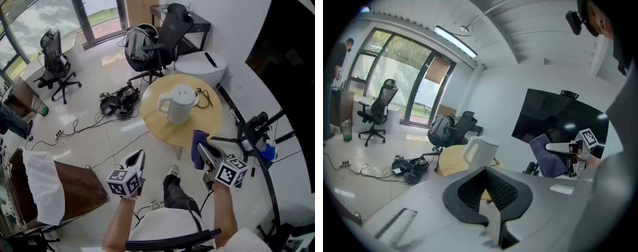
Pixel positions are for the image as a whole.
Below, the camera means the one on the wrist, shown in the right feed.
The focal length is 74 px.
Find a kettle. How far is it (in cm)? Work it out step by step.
Position in the image: (479, 150)
Endpoints: (465, 145), (492, 159)
Size in pixels = √((492 - 465)² + (159 - 145)²) = 30 px
True size ≈ 17.3 cm
Distance from the camera = focal length × true size / size in pixels = 74 × 17.3 / 30 = 42.7 cm
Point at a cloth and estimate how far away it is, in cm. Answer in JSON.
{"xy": [545, 156], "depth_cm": 16.4}
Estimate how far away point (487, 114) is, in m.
1.804
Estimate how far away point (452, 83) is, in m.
2.148
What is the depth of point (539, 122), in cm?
72.7
